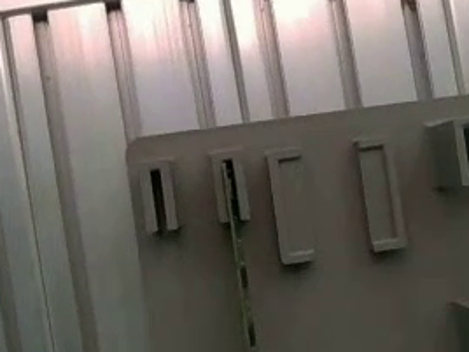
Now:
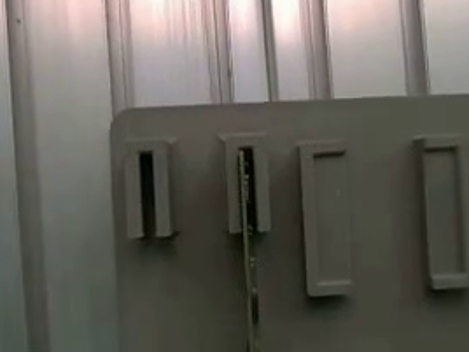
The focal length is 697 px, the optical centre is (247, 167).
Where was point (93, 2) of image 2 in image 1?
[104, 58]
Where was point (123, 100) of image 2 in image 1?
[133, 130]
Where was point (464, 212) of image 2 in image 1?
[392, 192]
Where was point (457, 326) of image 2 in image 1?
[396, 277]
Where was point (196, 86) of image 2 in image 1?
[187, 113]
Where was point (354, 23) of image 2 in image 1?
[301, 56]
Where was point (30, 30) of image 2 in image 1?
[59, 84]
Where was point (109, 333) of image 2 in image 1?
[138, 305]
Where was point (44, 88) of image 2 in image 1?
[73, 127]
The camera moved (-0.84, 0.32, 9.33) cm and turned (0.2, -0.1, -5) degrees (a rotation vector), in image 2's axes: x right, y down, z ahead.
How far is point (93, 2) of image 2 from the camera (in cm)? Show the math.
Match in image 1: (104, 58)
Lens distortion: small
With the camera's turn undone = (104, 58) rotated by (-0.2, 0.1, 5) degrees = (115, 49)
Shift in y = 49 - 2 = 47 px
Pixels from centre = 49 - 167 = -118 px
Depth = (focal length * move down - pixels from centre * move ahead) / shift = (697 * 0.32 - (-118) * 9.33) / 47 = (223.04 - (-1100.94)) / 47 = 1323.98 / 47 = 28.2 cm
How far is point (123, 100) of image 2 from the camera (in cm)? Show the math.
Match in image 1: (133, 130)
Lens distortion: small
With the camera's turn undone = (133, 130) rotated by (-0.2, 0.1, 5) degrees = (138, 123)
Shift in y = 123 - 100 = 23 px
Pixels from centre = 123 - 167 = -44 px
Depth = (focal length * move down - pixels from centre * move ahead) / shift = (697 * 0.32 - (-44) * 9.33) / 23 = (223.04 - (-410.52)) / 23 = 633.56 / 23 = 27.5 cm
